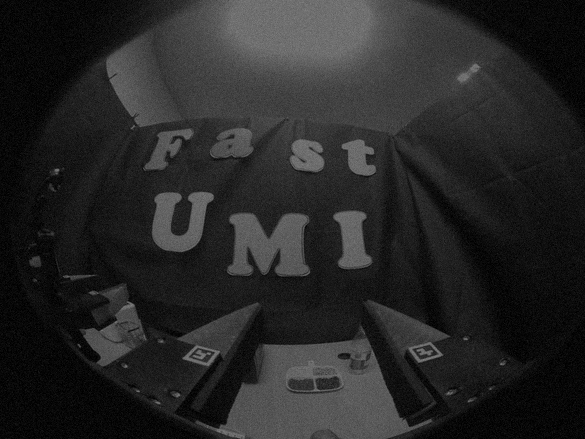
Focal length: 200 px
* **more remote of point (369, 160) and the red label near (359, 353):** Point (369, 160).
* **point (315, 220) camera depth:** 32 in.
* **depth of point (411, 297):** 28 in.
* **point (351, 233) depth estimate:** 32 in.
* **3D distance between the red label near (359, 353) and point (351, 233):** 22 in.
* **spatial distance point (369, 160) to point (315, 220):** 21 in.
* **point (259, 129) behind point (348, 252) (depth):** 8 in.
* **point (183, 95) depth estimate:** 63 in.
